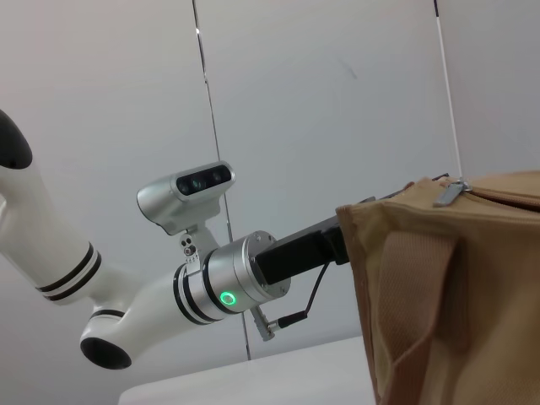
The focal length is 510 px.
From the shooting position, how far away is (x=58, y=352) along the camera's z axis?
2.495 feet

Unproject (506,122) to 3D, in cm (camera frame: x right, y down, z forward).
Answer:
(34.4, -12.1, 76.8)

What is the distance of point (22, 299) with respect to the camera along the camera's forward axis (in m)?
0.752

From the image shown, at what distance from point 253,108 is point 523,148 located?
40.4 cm

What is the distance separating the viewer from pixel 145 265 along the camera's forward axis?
776 mm

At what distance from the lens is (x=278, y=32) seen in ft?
2.626

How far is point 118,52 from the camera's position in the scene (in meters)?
0.762

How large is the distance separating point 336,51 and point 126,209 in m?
0.410

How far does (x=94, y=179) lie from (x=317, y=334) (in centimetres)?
42.1

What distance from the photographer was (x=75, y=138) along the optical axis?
75.5 cm

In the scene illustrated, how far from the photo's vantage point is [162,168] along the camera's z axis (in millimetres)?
776

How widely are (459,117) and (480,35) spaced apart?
128 millimetres

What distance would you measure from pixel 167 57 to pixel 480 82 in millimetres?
479

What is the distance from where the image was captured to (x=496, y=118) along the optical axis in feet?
2.560

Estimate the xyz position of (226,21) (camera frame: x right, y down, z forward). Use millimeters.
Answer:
(-75, -279, 788)

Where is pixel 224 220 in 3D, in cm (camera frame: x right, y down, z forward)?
(-8.0, 2.6, 79.3)

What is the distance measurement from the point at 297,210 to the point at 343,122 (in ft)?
0.524

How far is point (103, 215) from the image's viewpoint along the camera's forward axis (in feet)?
2.508
